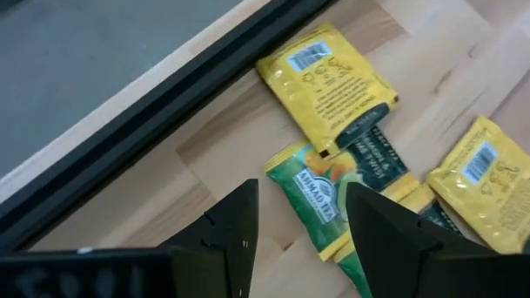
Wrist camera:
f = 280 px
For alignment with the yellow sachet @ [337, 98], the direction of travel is right.
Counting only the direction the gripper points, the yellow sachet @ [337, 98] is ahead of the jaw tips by 77 mm.
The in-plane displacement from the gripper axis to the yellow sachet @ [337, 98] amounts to 24 mm right and 22 mm up.
